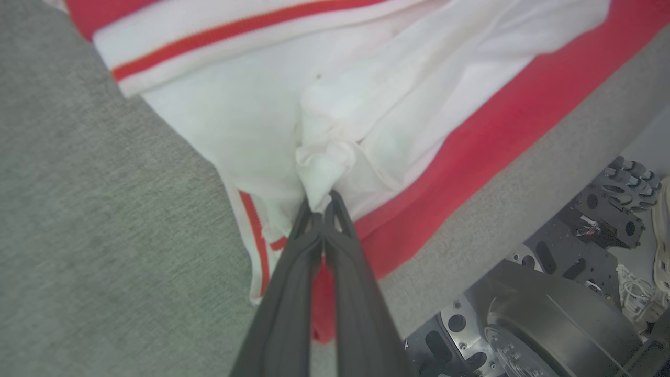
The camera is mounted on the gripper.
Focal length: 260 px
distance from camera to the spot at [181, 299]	10.2 cm
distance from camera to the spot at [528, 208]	14.9 cm
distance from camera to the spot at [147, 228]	9.6 cm
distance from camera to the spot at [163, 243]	9.8 cm
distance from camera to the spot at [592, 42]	13.9 cm
